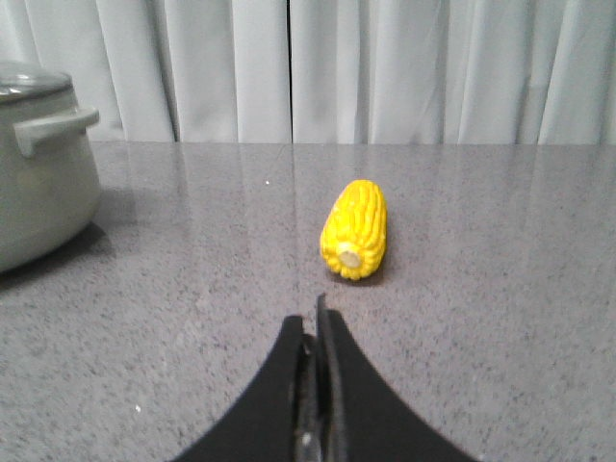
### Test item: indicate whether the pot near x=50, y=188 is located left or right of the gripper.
left

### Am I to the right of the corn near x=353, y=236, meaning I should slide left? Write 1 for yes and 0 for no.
0

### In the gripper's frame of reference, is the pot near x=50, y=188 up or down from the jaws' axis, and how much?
down by 41 mm

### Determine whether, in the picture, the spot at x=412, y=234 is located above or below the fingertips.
above

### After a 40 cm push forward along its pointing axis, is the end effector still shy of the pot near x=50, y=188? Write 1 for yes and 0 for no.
0

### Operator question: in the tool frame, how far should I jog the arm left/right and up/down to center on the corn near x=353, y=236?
right by 32 mm and down by 66 mm

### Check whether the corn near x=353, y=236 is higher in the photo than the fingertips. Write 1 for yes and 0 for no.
1

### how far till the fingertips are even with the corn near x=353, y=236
~233 mm

